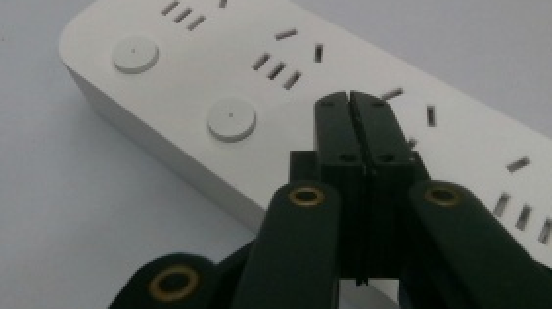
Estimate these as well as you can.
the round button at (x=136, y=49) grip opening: 1.5cm.
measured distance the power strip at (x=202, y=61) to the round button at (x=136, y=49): 2.2cm.
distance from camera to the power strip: 14.0cm.
